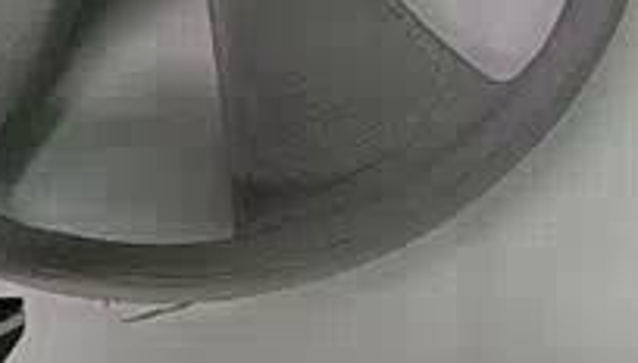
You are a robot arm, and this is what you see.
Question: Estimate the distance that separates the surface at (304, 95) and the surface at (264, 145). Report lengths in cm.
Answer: Roughly 1.9 centimeters.

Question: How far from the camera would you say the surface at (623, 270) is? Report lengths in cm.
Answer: Roughly 22.6 centimeters.

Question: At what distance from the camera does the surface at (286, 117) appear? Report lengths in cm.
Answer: Roughly 20.0 centimeters.

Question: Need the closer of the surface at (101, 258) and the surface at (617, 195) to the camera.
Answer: The surface at (101, 258).

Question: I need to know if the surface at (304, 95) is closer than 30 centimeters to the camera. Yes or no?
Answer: Yes.

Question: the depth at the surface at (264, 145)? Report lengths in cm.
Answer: Roughly 20.1 centimeters.

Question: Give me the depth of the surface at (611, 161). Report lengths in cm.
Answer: Roughly 22.9 centimeters.

